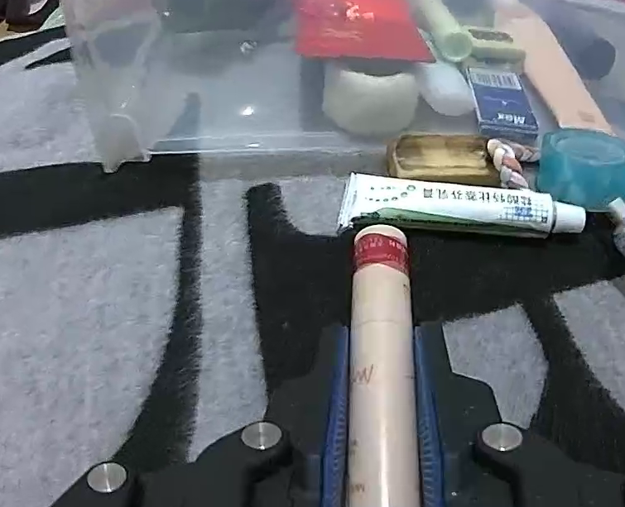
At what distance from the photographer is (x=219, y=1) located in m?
0.14

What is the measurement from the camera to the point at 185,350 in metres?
0.14

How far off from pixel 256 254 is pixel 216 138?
53 millimetres

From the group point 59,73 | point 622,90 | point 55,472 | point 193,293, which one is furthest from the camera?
point 59,73

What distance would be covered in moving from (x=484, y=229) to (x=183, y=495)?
0.410 feet

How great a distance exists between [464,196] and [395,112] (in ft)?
0.14

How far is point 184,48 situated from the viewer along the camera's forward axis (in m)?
0.15

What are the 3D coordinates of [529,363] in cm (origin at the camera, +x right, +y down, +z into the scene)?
(6.1, 3.2, 13.3)

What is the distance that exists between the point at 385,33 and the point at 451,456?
0.13 meters

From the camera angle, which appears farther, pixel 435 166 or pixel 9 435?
pixel 435 166

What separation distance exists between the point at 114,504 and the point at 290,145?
0.488 ft

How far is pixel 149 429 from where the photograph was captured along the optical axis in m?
0.12

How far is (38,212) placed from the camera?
0.557ft

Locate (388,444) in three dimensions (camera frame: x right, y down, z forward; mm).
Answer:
(14, 39, 97)

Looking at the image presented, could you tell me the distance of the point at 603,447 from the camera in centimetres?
11.4

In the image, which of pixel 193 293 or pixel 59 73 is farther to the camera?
pixel 59 73

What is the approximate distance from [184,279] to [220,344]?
0.03 m

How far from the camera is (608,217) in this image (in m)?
0.17

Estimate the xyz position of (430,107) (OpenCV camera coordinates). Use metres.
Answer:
(0.043, -0.054, 0.178)

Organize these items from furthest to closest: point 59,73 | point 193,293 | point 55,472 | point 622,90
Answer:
point 59,73 > point 622,90 > point 193,293 > point 55,472

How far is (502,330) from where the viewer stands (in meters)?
0.14

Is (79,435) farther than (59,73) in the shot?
No

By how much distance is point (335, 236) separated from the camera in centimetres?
16.5
